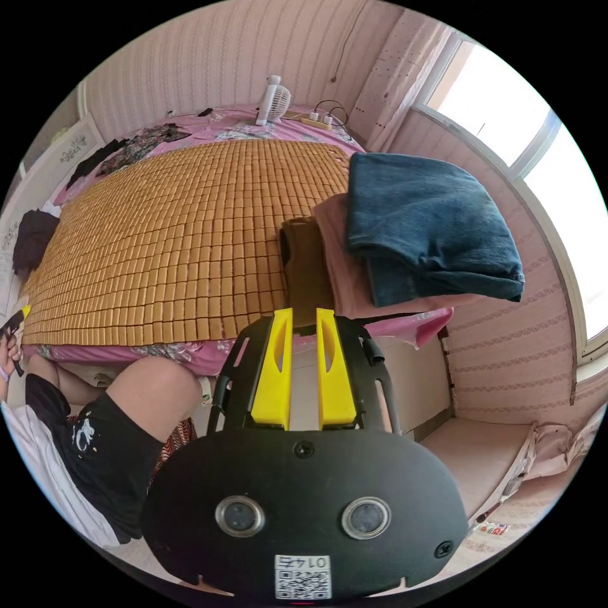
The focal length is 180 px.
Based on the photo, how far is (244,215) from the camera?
0.365 metres

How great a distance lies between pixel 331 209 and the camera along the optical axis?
0.853 feet

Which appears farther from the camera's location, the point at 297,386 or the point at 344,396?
the point at 297,386

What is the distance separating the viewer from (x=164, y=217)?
0.328 m

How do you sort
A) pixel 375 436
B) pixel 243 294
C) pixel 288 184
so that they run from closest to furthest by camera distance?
pixel 375 436 < pixel 243 294 < pixel 288 184

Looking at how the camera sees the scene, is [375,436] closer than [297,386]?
Yes

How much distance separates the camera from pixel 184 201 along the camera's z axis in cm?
35.8

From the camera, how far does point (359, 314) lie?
0.229 m

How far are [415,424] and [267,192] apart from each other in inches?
53.83

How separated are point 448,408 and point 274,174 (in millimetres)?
1678

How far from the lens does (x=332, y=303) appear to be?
263 mm

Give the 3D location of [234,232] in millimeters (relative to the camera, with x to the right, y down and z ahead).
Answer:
(-155, -170, 347)

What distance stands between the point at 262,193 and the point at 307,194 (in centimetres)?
12.3

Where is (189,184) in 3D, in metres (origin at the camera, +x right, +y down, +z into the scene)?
(-0.348, -0.376, 0.380)

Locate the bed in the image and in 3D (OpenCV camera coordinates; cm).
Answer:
(190, 253), at (-23.9, -11.9, 31.2)

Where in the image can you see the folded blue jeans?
[430, 228]

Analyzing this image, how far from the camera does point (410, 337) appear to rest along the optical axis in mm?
624

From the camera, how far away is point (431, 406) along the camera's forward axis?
0.900 meters

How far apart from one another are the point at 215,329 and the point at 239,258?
14.5cm
